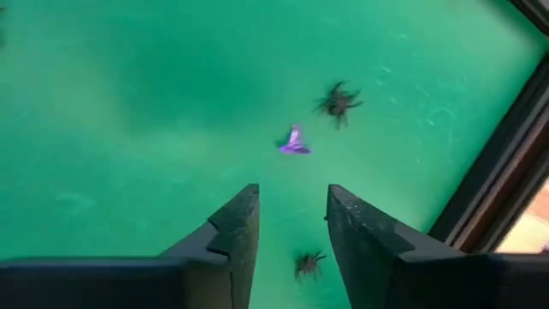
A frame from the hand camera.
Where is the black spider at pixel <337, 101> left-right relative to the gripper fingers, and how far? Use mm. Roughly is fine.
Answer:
Right by 37mm
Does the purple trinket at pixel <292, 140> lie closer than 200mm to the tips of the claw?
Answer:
Yes
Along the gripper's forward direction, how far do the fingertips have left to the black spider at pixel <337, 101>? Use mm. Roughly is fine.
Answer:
Approx. 112mm
